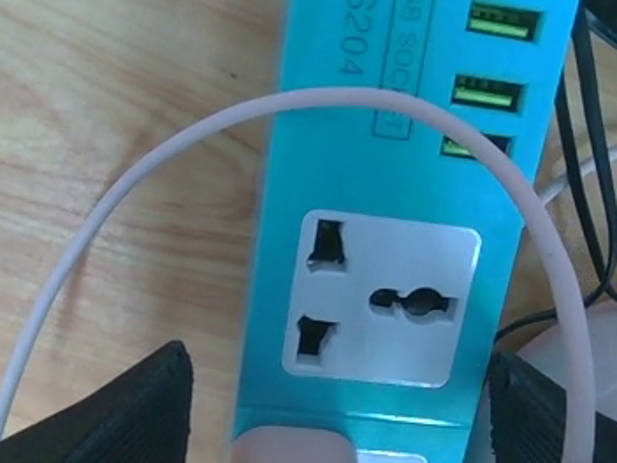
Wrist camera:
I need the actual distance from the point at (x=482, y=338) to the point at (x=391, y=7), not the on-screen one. 6.4 centimeters or so.
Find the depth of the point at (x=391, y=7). It's about 12.6 centimeters away.
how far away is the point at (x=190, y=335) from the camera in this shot Approximately 17.6 centimeters.
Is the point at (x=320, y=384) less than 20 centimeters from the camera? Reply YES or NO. YES
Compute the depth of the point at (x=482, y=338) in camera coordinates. That's 14.6 centimeters.
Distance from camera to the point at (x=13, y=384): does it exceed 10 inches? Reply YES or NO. NO
